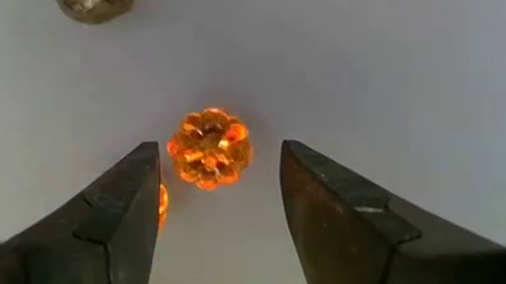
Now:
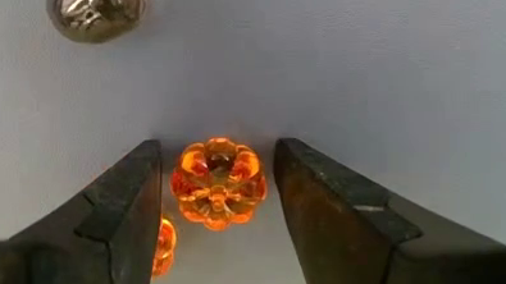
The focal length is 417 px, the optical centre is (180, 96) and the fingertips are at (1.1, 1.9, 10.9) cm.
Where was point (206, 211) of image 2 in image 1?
[199, 173]
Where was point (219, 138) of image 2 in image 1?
[213, 108]
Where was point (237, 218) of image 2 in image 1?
[226, 179]
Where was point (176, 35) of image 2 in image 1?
[163, 15]
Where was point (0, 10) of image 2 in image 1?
out of view
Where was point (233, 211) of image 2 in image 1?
[222, 174]
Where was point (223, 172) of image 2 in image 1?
[216, 138]
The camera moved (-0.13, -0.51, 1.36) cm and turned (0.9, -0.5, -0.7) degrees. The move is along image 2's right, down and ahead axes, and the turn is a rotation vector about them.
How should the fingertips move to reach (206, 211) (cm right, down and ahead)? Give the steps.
In image 1: (199, 173)
Lens distortion: small
With the camera's turn undone = (199, 173) rotated by (-0.9, 0.5, 0.7) degrees = (202, 180)
Shift in y = 180 − 211 = -31 px
Pixels from centre = 180 − 96 = 84 px
Depth = (focal length × move down − pixels from centre × move ahead) / shift = (417 × (-0.51) − 84 × 1.36) / (-31) = (-212.67 − 114.24) / (-31) = -326.91 / (-31) = 10.5 cm
Right of the camera = (x − centre x) × depth / focal length = (206 − 180) × 10.5 / 417 = 0.7 cm
Down from the camera = (y − centre y) × depth / focal length = (211 − 96) × 10.5 / 417 = 2.9 cm
Offset = (right, down, depth) − fingertips = (0.7, 2.9, 10.5) − (1.1, 1.9, 10.9) = (-0.4, 1.0, -0.4) cm
Is that point where the fingertips would close? yes
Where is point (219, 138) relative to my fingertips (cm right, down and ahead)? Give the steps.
In image 1: (213, 108)
Lens distortion: small
With the camera's turn undone = (213, 108) rotated by (-0.9, 0.5, 0.7) degrees = (216, 115)
Shift in y = 115 − 138 = -23 px
Pixels from centre = 115 − 96 = 19 px
Depth = (focal length × move down − pixels from centre × move ahead) / shift = (417 × (-0.51) − 19 × 1.36) / (-23) = (-212.67 − 25.84) / (-23) = -238.51 / (-23) = 10.4 cm
Right of the camera = (x − centre x) × depth / focal length = (219 − 180) × 10.4 / 417 = 1.0 cm
Down from the camera = (y − centre y) × depth / focal length = (138 − 96) × 10.4 / 417 = 1.0 cm
Offset = (right, down, depth) − fingertips = (1.0, 1.0, 10.4) − (1.1, 1.9, 10.9) = (-0.1, -0.9, -0.5) cm
Is that point where the fingertips would close? yes
